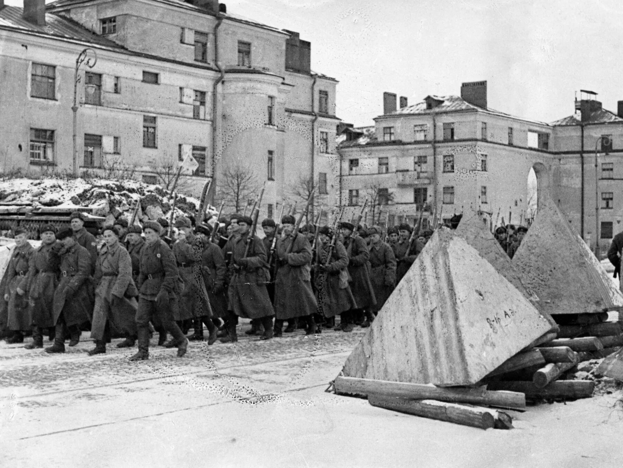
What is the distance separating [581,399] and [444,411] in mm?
1557

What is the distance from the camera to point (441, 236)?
8.02 metres

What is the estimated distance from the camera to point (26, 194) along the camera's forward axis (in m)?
21.5

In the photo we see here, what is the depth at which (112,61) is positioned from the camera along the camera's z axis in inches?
1217

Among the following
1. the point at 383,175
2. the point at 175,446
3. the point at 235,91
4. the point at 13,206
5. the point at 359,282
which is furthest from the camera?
the point at 235,91

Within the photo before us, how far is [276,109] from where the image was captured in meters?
35.7

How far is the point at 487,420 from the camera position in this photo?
7.00m

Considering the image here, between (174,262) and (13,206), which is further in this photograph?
(13,206)

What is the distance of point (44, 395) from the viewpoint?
821 cm

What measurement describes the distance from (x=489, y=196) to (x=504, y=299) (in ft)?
52.9

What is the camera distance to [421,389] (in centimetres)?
754

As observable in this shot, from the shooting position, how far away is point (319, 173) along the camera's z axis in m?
27.9

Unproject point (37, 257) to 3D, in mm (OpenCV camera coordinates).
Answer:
(-3625, 305, 11973)

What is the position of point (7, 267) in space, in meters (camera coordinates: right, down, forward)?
(-4.22, 0.46, 12.52)

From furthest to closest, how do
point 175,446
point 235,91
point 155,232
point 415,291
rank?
point 235,91 > point 155,232 > point 415,291 > point 175,446

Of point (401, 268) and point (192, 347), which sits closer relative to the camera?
point (192, 347)

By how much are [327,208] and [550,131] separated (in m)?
6.76

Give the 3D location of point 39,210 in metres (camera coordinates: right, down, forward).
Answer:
(-5.49, -0.46, 18.19)

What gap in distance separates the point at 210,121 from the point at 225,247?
2207cm

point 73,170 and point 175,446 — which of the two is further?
point 73,170

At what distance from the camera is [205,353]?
11.2 m

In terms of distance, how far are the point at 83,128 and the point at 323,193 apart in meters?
10.4

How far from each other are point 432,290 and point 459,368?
78 centimetres
